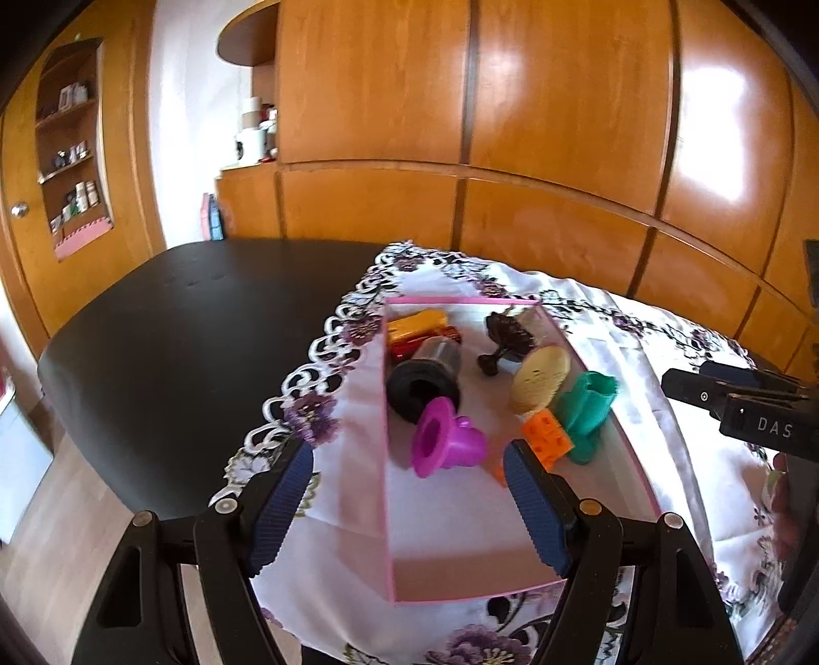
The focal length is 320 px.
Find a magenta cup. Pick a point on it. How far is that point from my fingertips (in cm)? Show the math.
Where the fingertips would meet: at (406, 439), depth ~ 13.1 cm
Magenta cup: at (445, 442), depth ~ 17.9 cm
Ahead = object depth - fingertip depth = 17.9 - 13.1 = 4.8 cm
Right of the fingertips ~ 2.3 cm
Down from the fingertips ~ 1.5 cm
Straight-line distance = sqrt(ahead**2 + right**2 + down**2) = sqrt(4.8**2 + 2.3**2 + 1.5**2) = 5.5 cm
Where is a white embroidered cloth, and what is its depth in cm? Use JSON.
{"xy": [325, 587], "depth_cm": 14.5}
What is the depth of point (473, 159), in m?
0.449
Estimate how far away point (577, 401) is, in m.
0.208
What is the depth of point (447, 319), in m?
0.347
